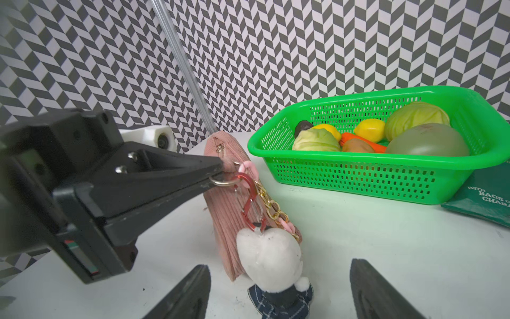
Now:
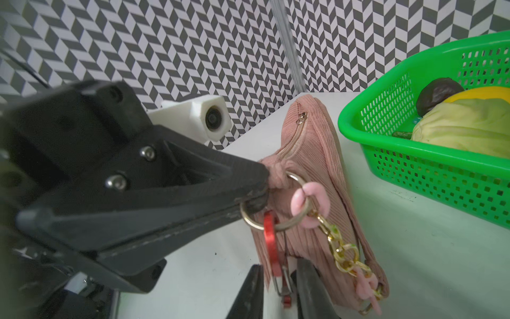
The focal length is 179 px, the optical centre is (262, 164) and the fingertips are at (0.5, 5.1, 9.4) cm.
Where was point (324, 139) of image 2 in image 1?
[241, 158]
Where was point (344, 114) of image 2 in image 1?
[251, 141]
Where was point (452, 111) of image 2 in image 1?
[305, 134]
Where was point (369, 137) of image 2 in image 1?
[268, 152]
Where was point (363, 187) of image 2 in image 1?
[272, 192]
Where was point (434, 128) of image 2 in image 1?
[300, 144]
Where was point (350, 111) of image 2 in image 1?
[255, 139]
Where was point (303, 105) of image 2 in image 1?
[219, 138]
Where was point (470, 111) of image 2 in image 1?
[312, 134]
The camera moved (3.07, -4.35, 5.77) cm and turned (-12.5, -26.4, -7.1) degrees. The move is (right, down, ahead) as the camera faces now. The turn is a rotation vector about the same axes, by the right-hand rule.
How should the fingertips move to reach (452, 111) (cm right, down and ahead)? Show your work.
In image 1: (305, 134)
Lens distortion: small, but non-square pixels can throw off triangulation
Depth by eye: about 18.3 cm
Right of the camera: about 19.6 cm
Down from the camera: about -5.1 cm
From the fingertips = (right, down, depth) - fingertips = (19.6, -5.1, 18.3) - (0.5, 5.1, 9.4) = (19.1, -10.2, 8.9) cm
Would the fingertips close on that exact spot? no
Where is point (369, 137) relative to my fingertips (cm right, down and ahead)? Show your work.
In image 1: (268, 152)
Lens distortion: small
With the camera's turn undone = (268, 152) rotated by (12.5, 26.4, 7.1) degrees = (366, 113)
Parallax in y = 113 - 137 = -24 px
Pixels from centre = 113 - 164 = -51 px
Depth = (focal length * move down - pixels from centre * move ahead) / parallax = (179 * (-4.35) - (-51) * 5.77) / (-24) = (-778.65 - (-294.27)) / (-24) = -484.38 / (-24) = 20.2 cm
Right of the camera: about 12.0 cm
Down from the camera: about -2.8 cm
From the fingertips = (right, down, depth) - fingertips = (12.0, -2.8, 20.2) - (0.5, 5.1, 9.4) = (11.5, -7.9, 10.8) cm
Would the fingertips close on that exact spot? no
